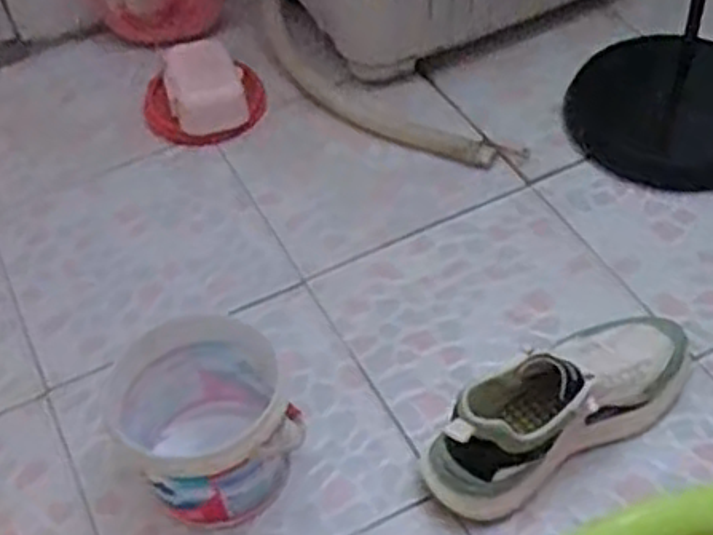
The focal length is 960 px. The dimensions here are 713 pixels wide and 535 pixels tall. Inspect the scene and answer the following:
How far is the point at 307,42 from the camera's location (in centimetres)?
127.4

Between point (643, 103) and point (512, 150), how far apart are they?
165 mm

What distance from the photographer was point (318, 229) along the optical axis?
107.4cm

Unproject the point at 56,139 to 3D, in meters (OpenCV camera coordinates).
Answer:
(-0.376, -0.160, 1.207)

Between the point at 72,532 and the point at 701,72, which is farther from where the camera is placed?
the point at 701,72

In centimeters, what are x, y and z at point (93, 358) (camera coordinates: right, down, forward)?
(-26.3, 9.1, 96.2)

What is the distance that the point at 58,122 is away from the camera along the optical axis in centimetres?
120.8

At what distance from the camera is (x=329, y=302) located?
100.9 cm

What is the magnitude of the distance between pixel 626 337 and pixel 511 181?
28.1 centimetres

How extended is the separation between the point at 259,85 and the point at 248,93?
24mm

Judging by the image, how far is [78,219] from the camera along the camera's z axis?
1065 mm

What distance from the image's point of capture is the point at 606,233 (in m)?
1.047

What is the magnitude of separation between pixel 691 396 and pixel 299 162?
20.50 inches

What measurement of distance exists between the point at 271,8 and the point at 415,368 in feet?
1.918

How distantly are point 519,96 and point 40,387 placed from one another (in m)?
0.669

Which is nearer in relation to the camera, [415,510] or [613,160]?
[415,510]

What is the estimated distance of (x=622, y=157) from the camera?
1.113 meters

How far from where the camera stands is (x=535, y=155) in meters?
1.144

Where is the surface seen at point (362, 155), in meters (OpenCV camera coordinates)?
(0.008, -0.136, 1.164)

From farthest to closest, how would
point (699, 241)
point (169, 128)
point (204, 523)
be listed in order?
point (169, 128) → point (699, 241) → point (204, 523)

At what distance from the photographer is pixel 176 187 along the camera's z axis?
1117 millimetres

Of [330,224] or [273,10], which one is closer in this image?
[330,224]

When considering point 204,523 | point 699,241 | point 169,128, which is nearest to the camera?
point 204,523
